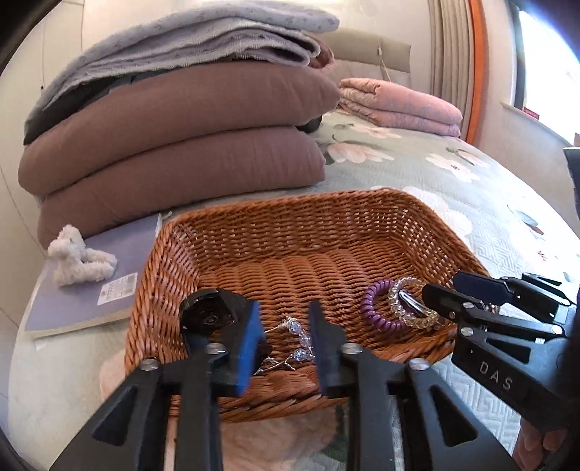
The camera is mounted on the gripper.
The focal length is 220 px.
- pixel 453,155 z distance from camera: 61.5 cm
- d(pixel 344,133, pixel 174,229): 68.5 cm
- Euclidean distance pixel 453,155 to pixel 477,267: 75.1 cm
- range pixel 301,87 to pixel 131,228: 34.6 cm
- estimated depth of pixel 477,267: 14.6 cm
